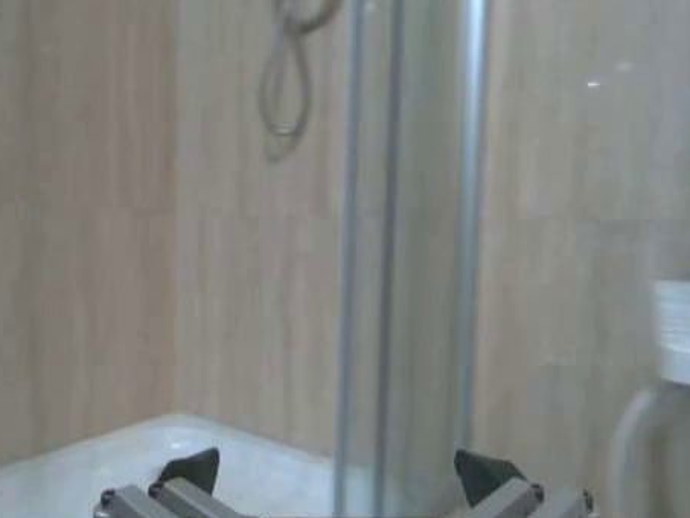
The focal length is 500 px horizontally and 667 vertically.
How far away does the spot at 223,116 sit from the point where this was shot, in cm? Number only.
134.9
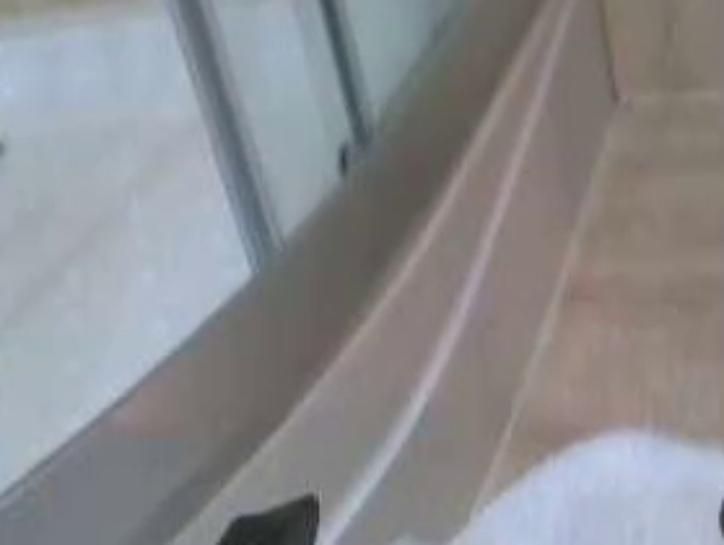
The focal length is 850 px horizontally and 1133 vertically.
How far away does the spot at 97,227 sit from the point where this was shot, in cm? Number only.
76.9
